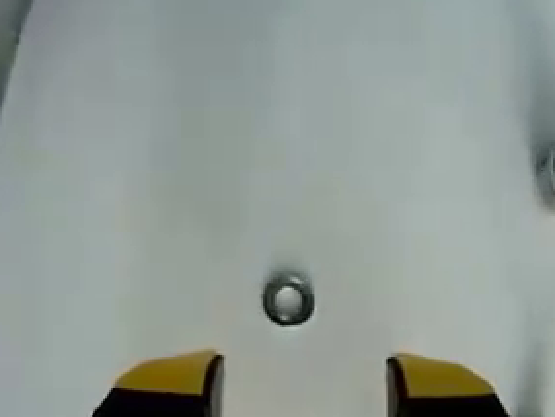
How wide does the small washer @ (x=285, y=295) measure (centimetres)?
2.0 cm
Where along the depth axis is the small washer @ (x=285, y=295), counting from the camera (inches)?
6.1 in
